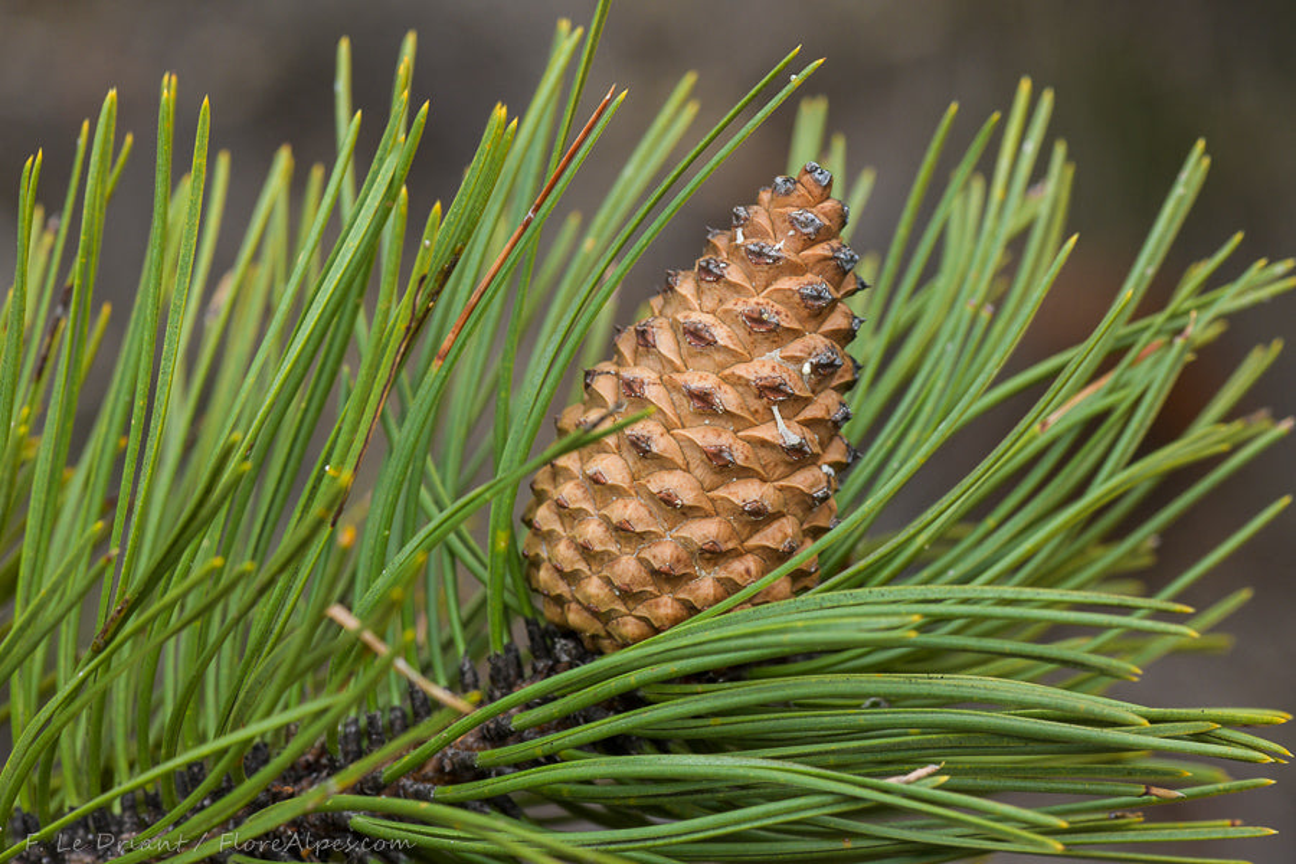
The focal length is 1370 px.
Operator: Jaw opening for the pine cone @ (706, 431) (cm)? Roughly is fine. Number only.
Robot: 3
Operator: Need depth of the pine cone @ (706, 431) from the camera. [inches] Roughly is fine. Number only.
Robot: 5
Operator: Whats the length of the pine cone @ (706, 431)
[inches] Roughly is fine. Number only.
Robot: 2
